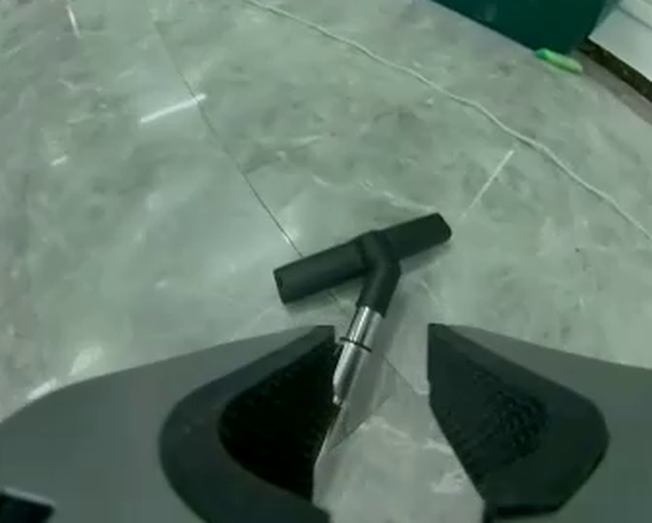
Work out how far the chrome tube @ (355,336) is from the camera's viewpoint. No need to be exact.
33 centimetres.
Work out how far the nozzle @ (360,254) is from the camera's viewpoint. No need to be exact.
38 centimetres.
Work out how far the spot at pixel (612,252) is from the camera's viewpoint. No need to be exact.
44 centimetres.
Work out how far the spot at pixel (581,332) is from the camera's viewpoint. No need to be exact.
38 centimetres.
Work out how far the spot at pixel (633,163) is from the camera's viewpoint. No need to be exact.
56 centimetres.
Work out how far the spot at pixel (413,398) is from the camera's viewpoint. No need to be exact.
36 centimetres.
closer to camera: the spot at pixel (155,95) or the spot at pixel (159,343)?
The spot at pixel (159,343).
